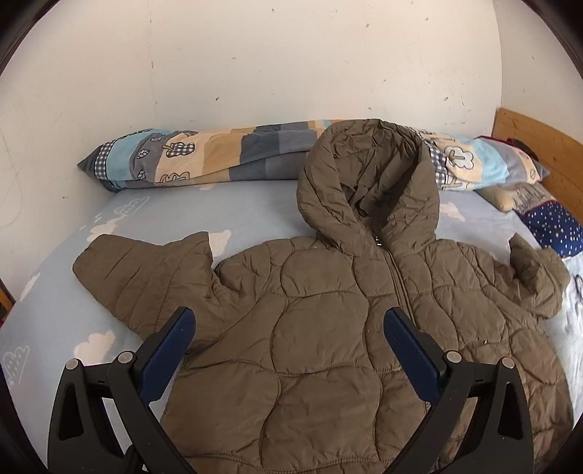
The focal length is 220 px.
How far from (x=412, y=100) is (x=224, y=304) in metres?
1.166

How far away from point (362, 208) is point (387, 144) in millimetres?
150

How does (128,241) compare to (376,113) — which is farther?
(376,113)

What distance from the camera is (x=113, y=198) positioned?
630 millimetres

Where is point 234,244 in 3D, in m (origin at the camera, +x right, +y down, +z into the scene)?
(-0.105, 0.003, 0.407)

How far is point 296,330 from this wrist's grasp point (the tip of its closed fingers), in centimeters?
10.9

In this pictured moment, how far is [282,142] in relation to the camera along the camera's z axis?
59.6 cm

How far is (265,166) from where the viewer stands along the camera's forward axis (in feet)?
1.983

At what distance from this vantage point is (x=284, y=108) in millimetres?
907

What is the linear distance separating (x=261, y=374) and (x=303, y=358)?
4.3 cm

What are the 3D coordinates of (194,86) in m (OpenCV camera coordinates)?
(-0.469, -0.762, 0.826)

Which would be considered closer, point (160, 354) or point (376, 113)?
point (160, 354)

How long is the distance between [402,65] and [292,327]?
3.832ft

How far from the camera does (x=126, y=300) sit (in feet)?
0.825

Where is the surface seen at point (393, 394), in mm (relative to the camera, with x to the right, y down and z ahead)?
(98, 145, 160)

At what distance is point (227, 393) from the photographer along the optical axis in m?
0.165

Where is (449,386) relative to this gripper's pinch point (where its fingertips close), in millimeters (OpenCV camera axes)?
(51, 11, -84)

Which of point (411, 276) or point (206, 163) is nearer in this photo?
point (411, 276)

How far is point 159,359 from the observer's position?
6.6cm

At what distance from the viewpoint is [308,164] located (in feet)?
1.210

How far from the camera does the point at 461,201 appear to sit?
1.789ft

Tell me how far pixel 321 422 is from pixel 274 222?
0.375 m

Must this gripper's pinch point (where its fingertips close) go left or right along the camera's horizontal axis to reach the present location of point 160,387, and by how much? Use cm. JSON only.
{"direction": "left", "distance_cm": 5.0}

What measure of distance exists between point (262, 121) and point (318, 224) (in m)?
0.823

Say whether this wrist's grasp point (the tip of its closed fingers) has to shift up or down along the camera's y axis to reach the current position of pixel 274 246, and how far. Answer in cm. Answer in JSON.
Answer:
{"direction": "up", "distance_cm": 2.9}

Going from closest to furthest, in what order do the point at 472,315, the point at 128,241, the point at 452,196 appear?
the point at 472,315
the point at 128,241
the point at 452,196

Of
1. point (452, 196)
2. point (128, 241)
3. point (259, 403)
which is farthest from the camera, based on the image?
point (452, 196)
